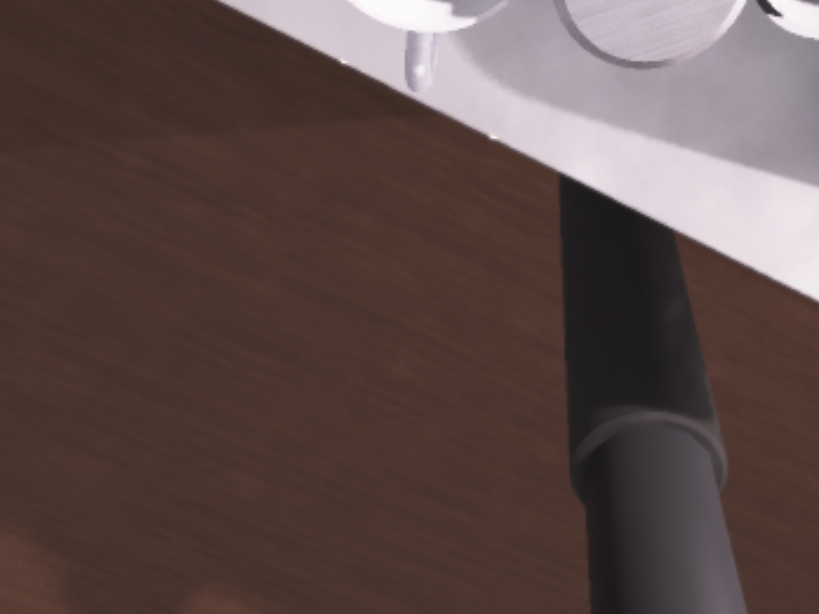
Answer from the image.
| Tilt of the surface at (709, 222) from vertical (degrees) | 90° |
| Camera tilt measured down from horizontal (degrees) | 57° |
